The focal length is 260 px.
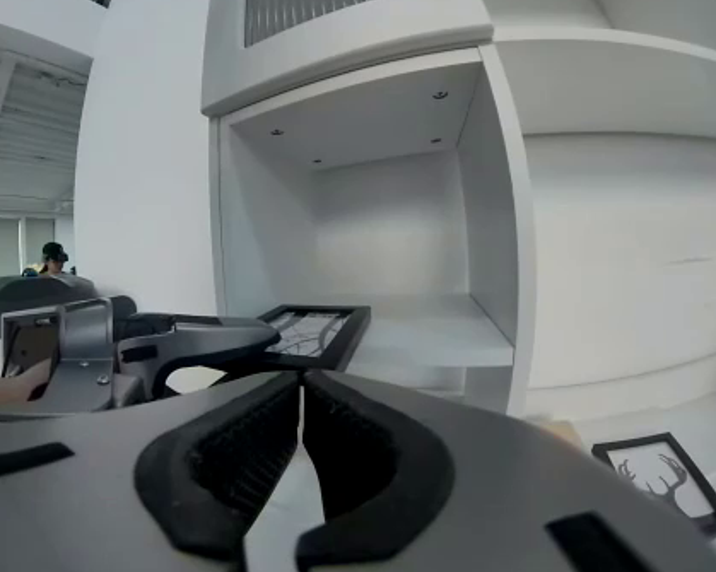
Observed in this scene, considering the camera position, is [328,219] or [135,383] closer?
[135,383]

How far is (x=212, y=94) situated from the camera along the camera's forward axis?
20.7cm

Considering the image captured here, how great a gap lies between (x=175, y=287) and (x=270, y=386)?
0.719 m

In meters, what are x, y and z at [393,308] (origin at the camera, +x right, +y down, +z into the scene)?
(0.051, 0.032, 0.373)

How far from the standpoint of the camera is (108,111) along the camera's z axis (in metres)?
0.623

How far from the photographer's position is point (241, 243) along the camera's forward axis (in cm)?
27.2

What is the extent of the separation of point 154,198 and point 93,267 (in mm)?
611

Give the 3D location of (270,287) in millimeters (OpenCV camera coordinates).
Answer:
(-116, 4, 335)

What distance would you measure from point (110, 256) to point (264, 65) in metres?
1.026

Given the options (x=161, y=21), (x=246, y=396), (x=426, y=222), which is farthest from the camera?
(x=161, y=21)

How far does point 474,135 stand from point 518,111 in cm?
10.5

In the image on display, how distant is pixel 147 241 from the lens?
2.084ft

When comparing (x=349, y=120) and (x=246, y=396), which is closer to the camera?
(x=246, y=396)

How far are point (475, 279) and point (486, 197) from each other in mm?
135

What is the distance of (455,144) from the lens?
36.6 centimetres

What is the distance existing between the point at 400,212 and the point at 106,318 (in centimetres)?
42.4

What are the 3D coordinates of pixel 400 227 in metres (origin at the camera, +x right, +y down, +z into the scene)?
(0.076, -0.099, 0.444)

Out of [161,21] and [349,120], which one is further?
[161,21]

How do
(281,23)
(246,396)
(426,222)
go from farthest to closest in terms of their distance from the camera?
(426,222) → (281,23) → (246,396)

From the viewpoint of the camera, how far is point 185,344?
0.477 feet

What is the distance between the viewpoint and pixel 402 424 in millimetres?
75

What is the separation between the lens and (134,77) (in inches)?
21.86

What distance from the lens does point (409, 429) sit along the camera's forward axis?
0.238 ft
